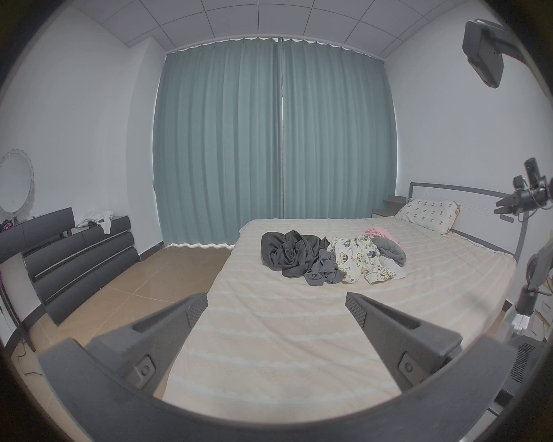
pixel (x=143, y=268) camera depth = 1240 mm
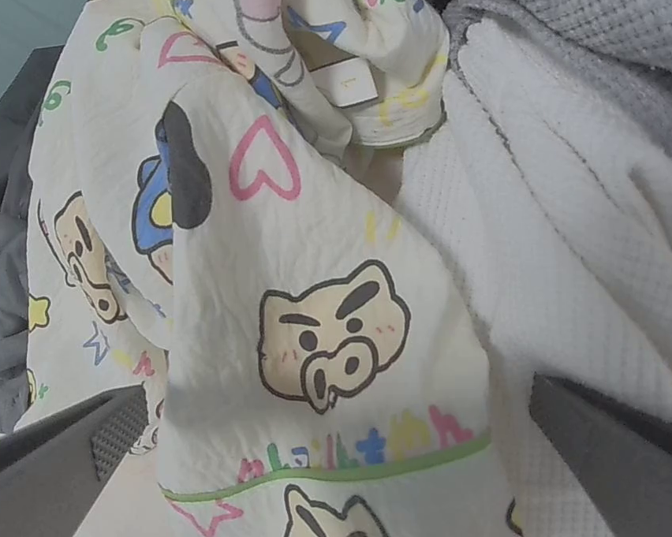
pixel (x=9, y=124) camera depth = 277 mm
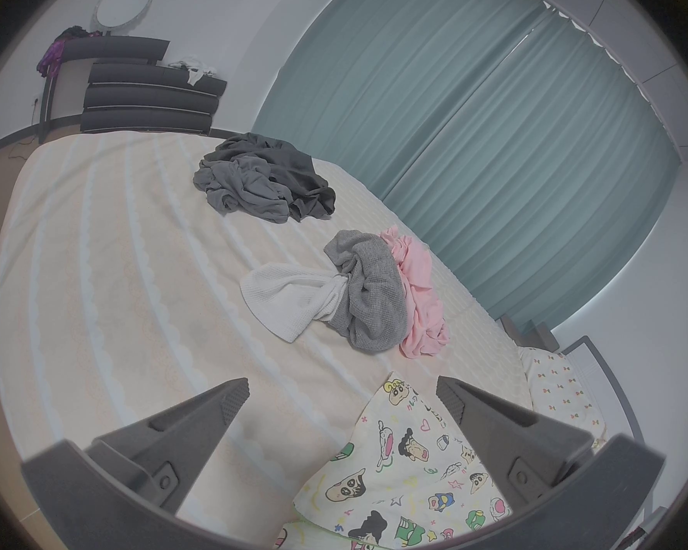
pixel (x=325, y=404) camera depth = 213 mm
